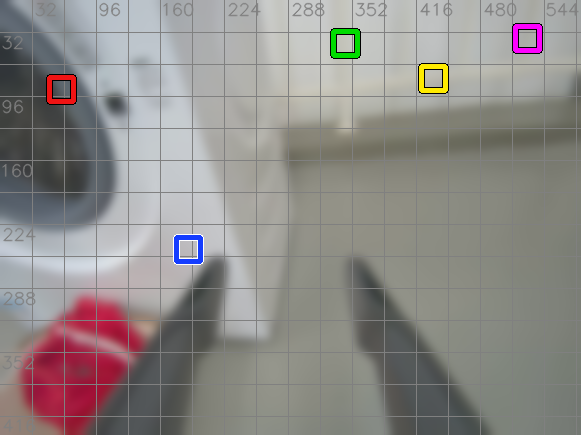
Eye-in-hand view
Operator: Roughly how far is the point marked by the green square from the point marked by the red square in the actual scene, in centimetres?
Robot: 91.2 cm
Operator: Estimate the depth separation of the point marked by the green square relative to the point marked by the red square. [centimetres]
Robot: 67.4 cm
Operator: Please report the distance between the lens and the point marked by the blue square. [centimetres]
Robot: 42.1 cm
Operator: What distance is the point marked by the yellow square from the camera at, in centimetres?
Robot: 104.8 cm
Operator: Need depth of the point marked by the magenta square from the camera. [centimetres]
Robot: 97.7 cm
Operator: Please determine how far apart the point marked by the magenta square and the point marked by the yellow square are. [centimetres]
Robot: 30.9 cm
